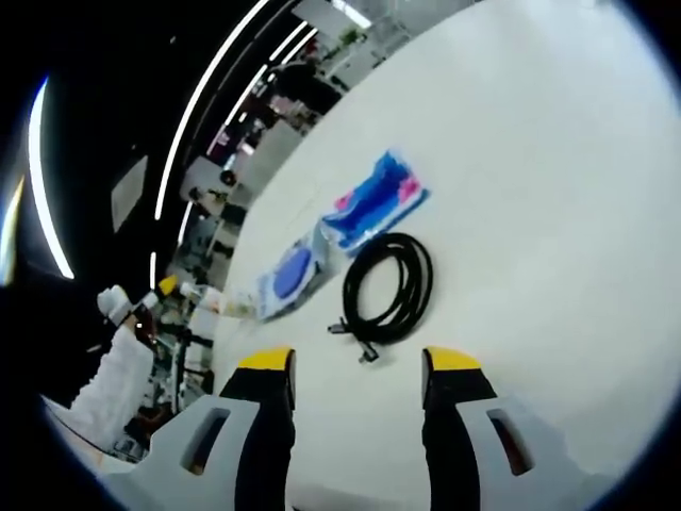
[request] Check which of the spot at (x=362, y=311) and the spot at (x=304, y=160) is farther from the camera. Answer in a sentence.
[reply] It would be the spot at (x=304, y=160).
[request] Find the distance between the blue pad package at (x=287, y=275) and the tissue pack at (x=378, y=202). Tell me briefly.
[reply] Roughly 0.201 m in a straight line.
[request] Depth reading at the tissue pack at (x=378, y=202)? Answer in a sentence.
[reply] The tissue pack at (x=378, y=202) sits about 0.272 m away.
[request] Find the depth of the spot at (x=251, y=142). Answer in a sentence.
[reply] It's 3.165 m away.
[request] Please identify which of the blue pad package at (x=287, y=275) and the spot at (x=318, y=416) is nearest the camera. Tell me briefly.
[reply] The spot at (x=318, y=416), I think.
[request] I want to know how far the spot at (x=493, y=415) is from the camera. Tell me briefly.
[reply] 0.048 m from the camera.
